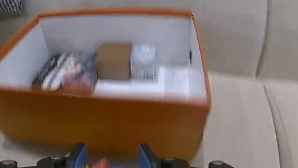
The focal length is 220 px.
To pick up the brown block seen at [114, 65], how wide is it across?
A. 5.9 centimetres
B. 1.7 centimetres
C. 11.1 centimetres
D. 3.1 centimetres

A

